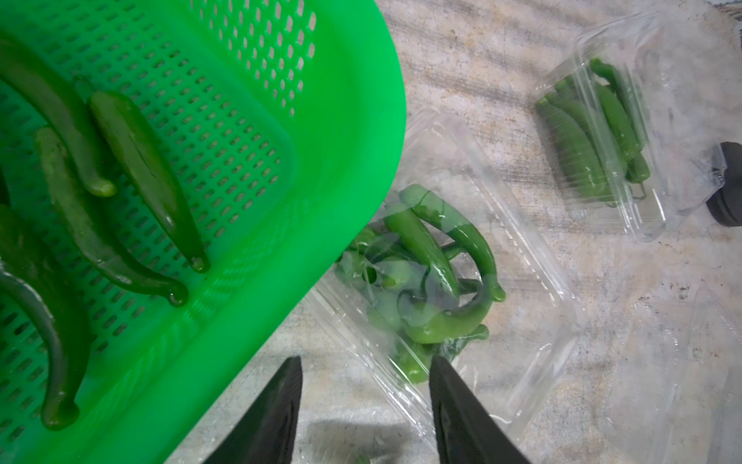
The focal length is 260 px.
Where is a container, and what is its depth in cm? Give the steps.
Location: (508, 366)
Endpoints: (366, 366), (530, 222)
Apparent span = √((530 - 366)² + (366 - 222)²) = 218 px
Real span ≈ 19.6 cm
Distance from the camera = focal length × real span / apparent span = 260 × 19.6 / 218 = 23.4 cm
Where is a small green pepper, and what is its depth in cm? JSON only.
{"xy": [125, 128], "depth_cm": 13.3}
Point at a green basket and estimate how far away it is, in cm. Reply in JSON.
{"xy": [266, 87], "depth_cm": 16.2}
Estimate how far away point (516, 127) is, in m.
0.255
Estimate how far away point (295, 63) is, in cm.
13.5
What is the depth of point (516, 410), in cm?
23.1
